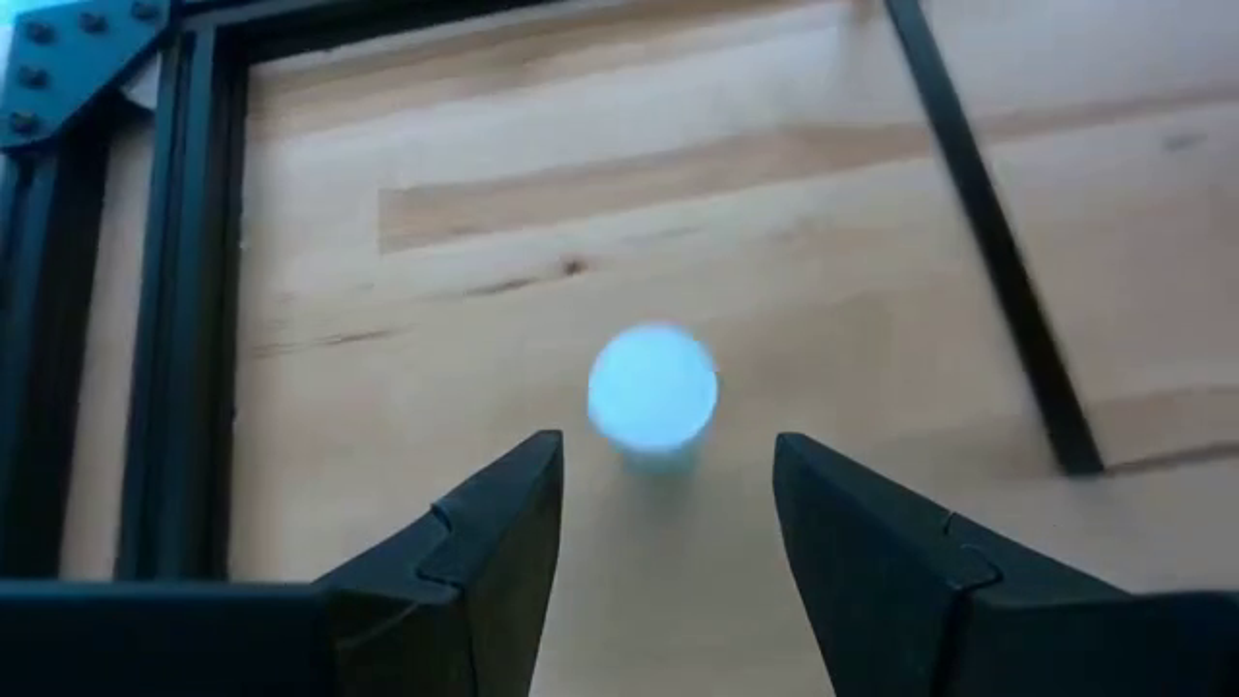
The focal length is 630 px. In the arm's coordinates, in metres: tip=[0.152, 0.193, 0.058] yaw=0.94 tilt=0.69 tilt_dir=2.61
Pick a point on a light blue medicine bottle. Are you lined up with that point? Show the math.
Light blue medicine bottle: at (651, 388)
Going straight down, the gripper lands at: (683, 505)
Offset right in the image ≈ -0.005 m
Offset up in the image ≈ 0.021 m
Image right, in the arm's axes = (cos(yaw), sin(yaw)) = (cos(0.94), sin(0.94)) = (0.590, 0.808)
Image up, in the arm's axes = (-sin(yaw), cos(yaw)) = (-0.808, 0.590)
Move = offset right * image right + offset up * image up = -0.005 * (0.590, 0.808) + 0.021 * (-0.808, 0.590) = (-0.020, 0.008) m
Goal = tip + move = (0.152, 0.193) + (-0.020, 0.008) = (0.132, 0.201) m
Distance to move = sqrt((-0.020)^2 + 0.008^2) = 0.022 m
Lined up (within 0.02 m)? 0.022 >= 0.02, so no
